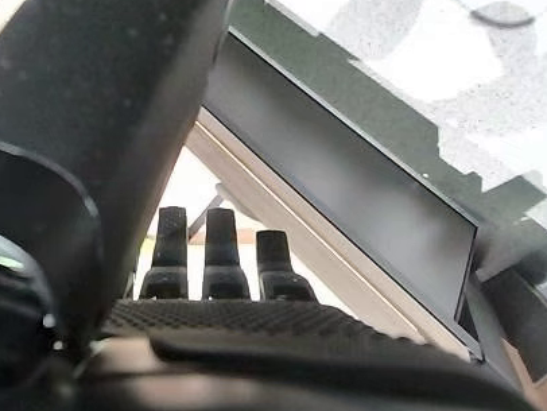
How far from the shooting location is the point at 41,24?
0.187 ft

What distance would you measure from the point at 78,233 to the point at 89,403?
0.020 metres

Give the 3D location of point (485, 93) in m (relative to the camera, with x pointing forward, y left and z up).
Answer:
(0.603, -0.273, 0.149)

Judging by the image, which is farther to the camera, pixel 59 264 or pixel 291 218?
pixel 291 218

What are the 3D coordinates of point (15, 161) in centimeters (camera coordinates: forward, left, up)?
(4.6, 3.3, 0.6)

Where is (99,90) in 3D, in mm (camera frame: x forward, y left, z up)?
(55, 25, 17)

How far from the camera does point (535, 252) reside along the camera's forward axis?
65.6 centimetres

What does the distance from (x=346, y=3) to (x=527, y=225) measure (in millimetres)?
404

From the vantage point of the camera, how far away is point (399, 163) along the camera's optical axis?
695mm

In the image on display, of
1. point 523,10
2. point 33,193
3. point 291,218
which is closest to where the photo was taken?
point 33,193

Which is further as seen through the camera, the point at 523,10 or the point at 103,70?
the point at 523,10

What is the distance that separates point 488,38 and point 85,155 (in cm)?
63.6

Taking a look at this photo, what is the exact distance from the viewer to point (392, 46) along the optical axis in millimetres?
631

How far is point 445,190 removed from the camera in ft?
2.232

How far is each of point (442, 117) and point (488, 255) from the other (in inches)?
8.59

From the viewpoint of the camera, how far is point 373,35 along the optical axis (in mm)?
637

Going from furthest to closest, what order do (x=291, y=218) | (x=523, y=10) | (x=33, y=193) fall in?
(x=523, y=10)
(x=291, y=218)
(x=33, y=193)

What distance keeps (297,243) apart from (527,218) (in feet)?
1.566

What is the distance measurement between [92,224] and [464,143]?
26.05 inches

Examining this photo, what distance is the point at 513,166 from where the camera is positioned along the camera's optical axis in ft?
2.045

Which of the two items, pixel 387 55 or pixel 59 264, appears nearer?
pixel 59 264

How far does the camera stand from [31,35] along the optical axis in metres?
0.056

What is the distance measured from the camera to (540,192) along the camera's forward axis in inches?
24.37
